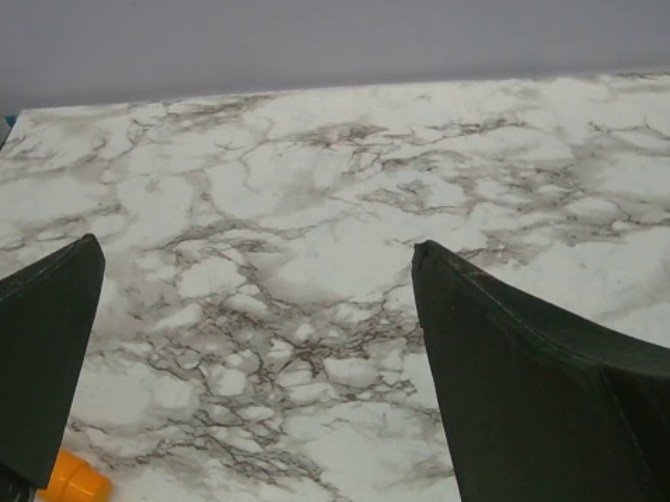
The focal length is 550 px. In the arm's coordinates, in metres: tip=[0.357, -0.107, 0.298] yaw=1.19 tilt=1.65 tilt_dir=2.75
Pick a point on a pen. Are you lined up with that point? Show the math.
Pen: at (76, 484)
Where the gripper would land if lowered straight down: below the image
Error right in the image: about -0.147 m
Error up in the image: about 0.019 m
Image right, in the arm's axes = (cos(yaw), sin(yaw)) = (cos(1.19), sin(1.19)) = (0.372, 0.928)
Image up, in the arm's axes = (-sin(yaw), cos(yaw)) = (-0.928, 0.372)
Move = error right * image right + error up * image up = -0.147 * (0.372, 0.928) + 0.019 * (-0.928, 0.372) = (-0.072, -0.129) m
Target = tip + move = (0.357, -0.107) + (-0.072, -0.129) = (0.285, -0.236) m
Distance to move = sqrt((-0.072)^2 + (-0.129)^2) = 0.148 m
Lined up (within 0.02 m)? 0.148 >= 0.02, so no
